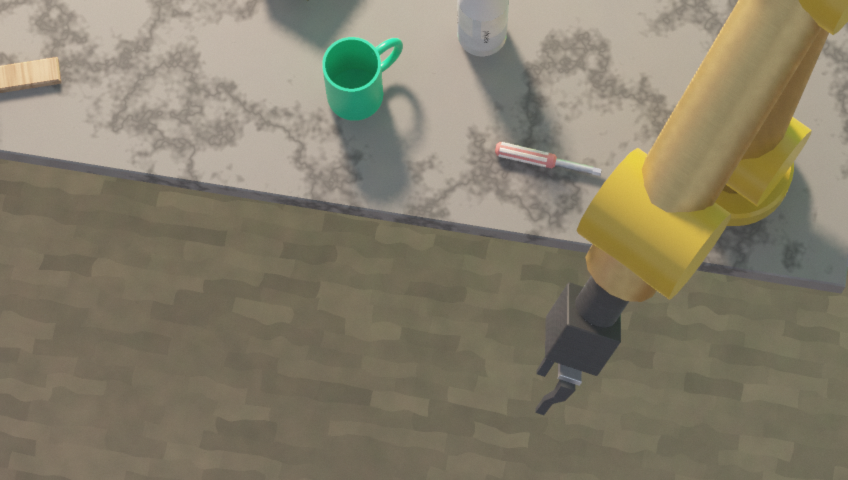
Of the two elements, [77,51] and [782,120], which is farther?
[77,51]

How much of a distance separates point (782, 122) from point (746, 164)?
3.80 inches

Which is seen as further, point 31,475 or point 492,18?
point 31,475

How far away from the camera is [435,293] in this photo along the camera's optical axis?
329.7cm

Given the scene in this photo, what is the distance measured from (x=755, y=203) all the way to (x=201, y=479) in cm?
115.2

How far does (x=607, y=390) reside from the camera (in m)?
3.248

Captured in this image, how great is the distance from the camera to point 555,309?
220.7 centimetres

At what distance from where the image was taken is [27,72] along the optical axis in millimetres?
2519

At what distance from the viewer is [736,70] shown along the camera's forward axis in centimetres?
198.7

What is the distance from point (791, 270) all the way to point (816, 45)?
432 millimetres

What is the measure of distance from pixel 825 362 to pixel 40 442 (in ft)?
3.819

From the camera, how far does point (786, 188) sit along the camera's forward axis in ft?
8.016

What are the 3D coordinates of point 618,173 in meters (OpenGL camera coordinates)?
(0.182, 0.062, -2.062)

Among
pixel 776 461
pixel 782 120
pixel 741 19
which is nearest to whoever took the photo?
pixel 741 19

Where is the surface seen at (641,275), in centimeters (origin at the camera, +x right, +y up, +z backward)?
(20.6, -3.4, -207.9)

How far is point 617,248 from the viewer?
2.072 meters

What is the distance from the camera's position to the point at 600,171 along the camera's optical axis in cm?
247.3
